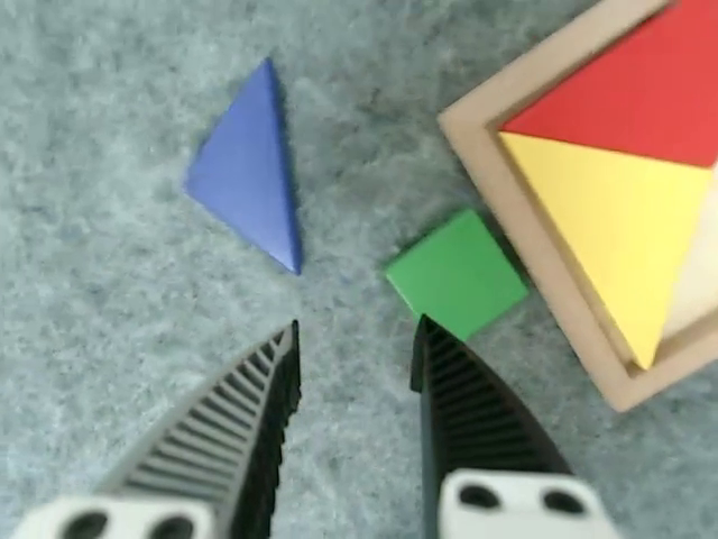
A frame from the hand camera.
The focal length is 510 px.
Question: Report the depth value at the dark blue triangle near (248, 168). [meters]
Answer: The camera is 0.159 m from the dark blue triangle near (248, 168).

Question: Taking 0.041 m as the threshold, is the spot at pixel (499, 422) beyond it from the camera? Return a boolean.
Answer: true

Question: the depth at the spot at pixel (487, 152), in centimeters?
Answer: It's 15.8 cm away.

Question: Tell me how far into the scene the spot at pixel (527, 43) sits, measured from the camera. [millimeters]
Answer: Somewhere near 159 mm.

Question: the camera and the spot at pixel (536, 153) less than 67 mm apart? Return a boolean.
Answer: false

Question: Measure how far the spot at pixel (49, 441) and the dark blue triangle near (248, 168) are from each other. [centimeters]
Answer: It comes to 12.9 cm.

